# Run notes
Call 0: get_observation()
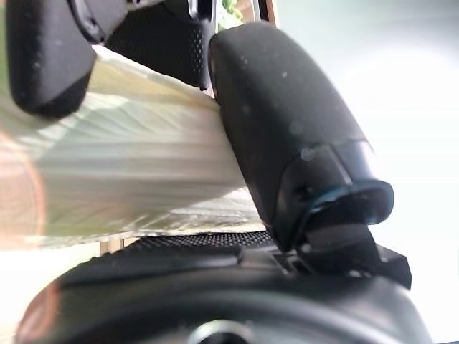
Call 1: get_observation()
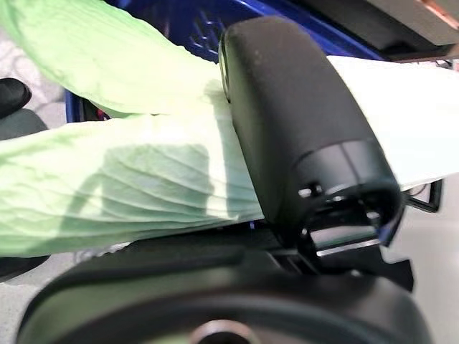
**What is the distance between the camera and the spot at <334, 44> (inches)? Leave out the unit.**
12.7

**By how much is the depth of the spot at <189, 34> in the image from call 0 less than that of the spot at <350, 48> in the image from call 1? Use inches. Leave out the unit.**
6.9

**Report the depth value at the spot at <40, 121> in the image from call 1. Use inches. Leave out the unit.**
17.4

